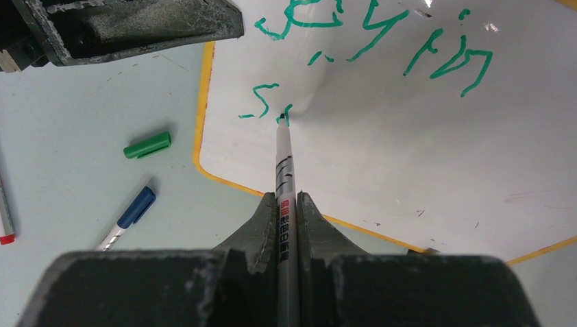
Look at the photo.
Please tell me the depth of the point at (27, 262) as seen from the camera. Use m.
approximately 0.265m
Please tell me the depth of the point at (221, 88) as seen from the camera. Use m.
approximately 0.181m
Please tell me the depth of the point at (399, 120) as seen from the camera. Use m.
approximately 0.174m
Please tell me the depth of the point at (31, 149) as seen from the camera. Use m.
approximately 0.260m
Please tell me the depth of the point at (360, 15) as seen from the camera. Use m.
approximately 0.135m
